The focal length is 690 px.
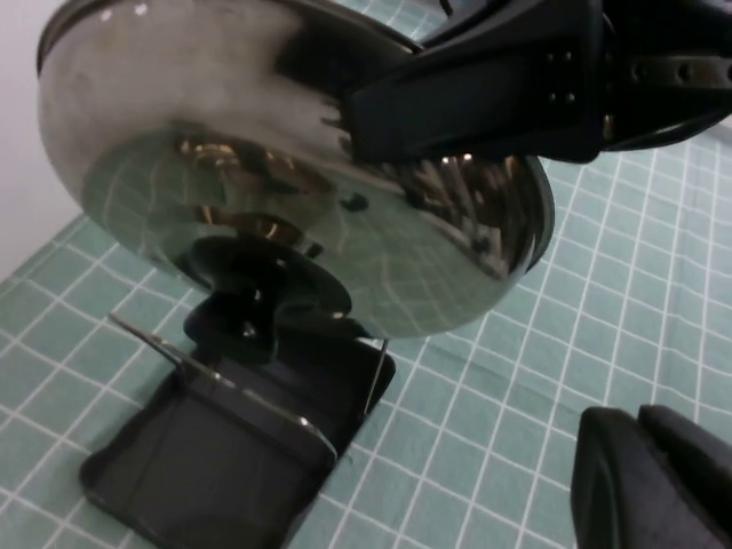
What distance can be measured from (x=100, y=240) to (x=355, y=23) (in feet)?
1.585

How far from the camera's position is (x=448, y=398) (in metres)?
0.558

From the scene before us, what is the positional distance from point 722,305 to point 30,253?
2.085 ft

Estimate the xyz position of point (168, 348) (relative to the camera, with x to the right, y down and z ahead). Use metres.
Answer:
(-0.151, 0.050, 0.542)

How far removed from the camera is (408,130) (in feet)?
0.634

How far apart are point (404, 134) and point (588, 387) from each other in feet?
1.478

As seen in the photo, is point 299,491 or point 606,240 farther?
point 606,240

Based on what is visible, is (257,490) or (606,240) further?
(606,240)

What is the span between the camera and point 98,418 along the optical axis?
505 mm

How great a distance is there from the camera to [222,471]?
1.610 ft

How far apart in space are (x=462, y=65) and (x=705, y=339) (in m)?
0.554

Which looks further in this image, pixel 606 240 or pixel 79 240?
pixel 606 240

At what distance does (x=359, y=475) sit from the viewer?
0.503 metres

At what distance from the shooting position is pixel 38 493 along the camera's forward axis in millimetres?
462

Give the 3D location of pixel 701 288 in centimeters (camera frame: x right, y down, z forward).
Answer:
(33.6, 0.5, 68.9)

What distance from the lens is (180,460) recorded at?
491 mm

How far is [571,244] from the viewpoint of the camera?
2.310 feet

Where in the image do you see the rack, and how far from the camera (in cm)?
(219, 452), 50.0 cm

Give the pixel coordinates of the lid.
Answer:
(219, 160)
